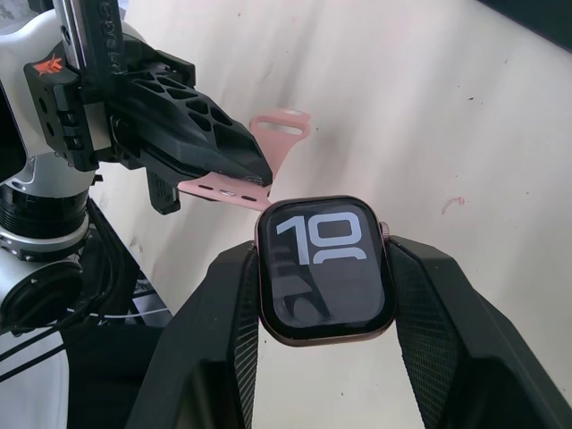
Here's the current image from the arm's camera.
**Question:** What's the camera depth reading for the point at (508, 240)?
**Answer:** 0.131 meters

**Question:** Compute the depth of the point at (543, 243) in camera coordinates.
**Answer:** 0.123 meters

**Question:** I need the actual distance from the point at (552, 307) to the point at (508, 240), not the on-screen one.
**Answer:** 0.026 meters

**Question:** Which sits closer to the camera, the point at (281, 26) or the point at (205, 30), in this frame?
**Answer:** The point at (281, 26)

